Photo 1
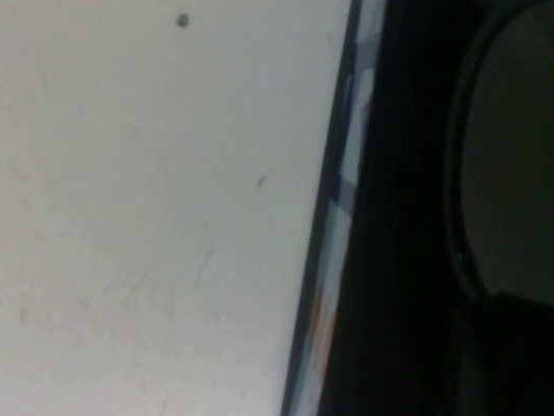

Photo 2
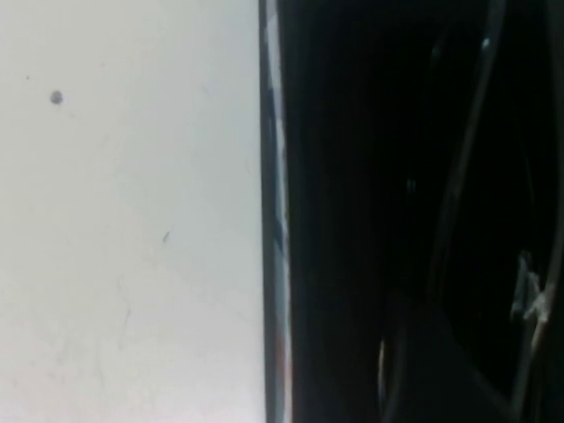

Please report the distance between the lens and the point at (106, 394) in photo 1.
18.0 cm

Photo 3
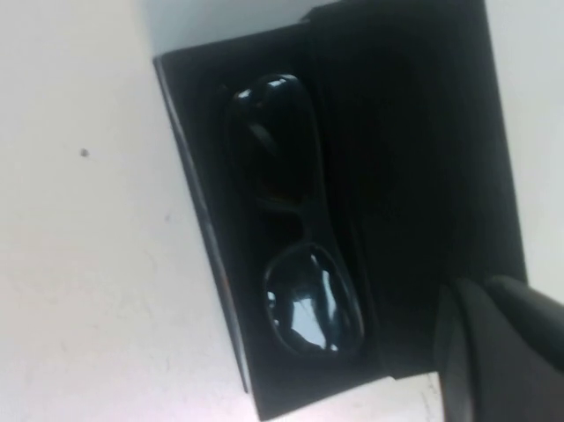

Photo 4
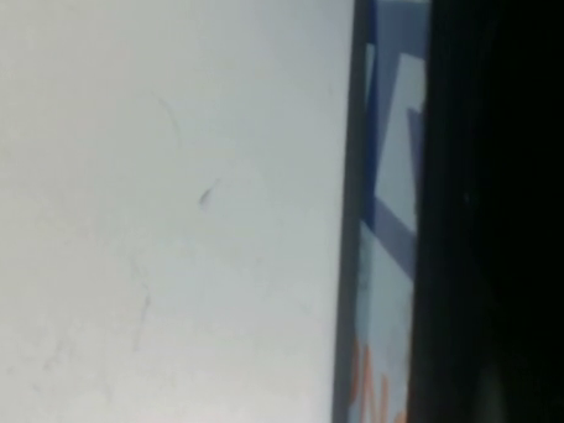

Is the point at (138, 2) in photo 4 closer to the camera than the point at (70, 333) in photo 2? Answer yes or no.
yes

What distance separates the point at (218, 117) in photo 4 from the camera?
13.8 cm

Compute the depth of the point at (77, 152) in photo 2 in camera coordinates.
16.3 cm

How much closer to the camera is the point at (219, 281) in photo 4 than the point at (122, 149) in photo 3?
9.4 cm

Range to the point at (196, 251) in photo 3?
25.5 cm

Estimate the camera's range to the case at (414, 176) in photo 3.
24.2 cm

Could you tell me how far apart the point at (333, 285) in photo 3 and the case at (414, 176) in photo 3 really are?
6.3 cm

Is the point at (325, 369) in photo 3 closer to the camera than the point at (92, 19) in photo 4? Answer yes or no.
no

